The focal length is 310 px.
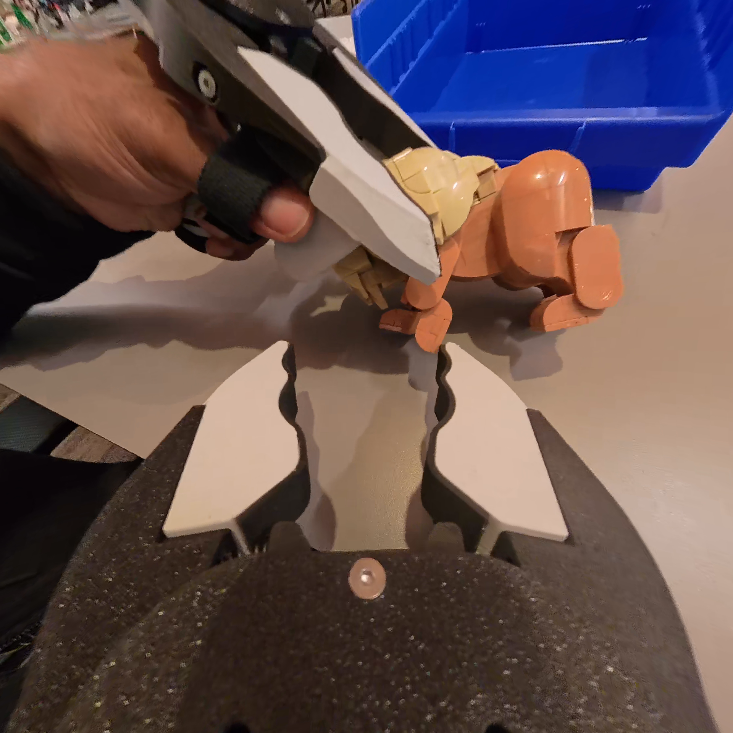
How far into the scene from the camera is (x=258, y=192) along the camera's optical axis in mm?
104

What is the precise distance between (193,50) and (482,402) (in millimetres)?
128

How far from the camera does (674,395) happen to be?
143 mm

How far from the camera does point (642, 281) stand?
0.580 feet

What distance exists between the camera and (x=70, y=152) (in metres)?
0.117

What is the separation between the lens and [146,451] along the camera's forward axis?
0.176 metres

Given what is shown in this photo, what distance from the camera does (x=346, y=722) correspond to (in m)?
0.037

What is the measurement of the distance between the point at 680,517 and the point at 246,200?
201 millimetres

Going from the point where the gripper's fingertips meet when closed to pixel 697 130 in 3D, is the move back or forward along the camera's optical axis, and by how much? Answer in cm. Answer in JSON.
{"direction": "forward", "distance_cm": 2.0}

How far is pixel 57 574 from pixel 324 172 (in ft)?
0.775

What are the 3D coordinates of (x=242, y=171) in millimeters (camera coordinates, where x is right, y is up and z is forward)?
(-42, 65, 103)

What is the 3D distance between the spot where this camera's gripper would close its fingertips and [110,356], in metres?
0.198

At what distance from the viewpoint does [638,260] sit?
18.4 centimetres

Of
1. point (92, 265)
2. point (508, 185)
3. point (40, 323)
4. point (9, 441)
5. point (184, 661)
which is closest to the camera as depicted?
point (184, 661)

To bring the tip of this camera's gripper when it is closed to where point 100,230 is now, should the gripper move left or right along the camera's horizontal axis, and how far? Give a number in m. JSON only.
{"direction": "left", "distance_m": 0.139}

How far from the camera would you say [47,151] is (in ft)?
0.393

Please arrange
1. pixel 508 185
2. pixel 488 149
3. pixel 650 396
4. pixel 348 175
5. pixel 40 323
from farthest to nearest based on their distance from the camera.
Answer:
pixel 40 323 > pixel 488 149 > pixel 650 396 > pixel 508 185 > pixel 348 175

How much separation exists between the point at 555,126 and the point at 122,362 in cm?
31.9

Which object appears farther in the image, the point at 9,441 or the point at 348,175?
the point at 9,441

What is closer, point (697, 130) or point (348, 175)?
point (348, 175)

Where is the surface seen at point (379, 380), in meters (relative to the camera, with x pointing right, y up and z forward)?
(0.007, -0.008, 0.174)

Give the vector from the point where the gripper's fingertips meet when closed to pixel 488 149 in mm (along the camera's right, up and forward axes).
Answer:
(83, 137, 64)

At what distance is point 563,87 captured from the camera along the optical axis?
0.971ft

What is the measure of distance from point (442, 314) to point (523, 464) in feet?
0.280

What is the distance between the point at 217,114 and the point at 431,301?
0.371 ft

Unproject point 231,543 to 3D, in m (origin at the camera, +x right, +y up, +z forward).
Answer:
(-0.027, -0.035, 0.062)

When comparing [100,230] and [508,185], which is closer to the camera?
[508,185]
